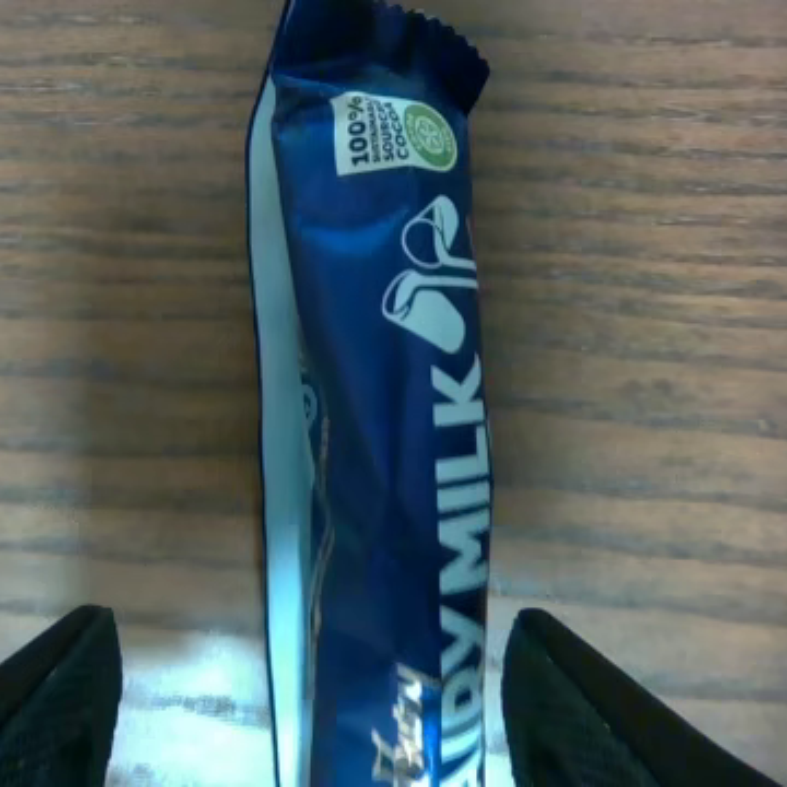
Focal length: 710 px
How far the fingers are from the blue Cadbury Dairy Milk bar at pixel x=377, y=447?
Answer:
I estimate 0.029 m.
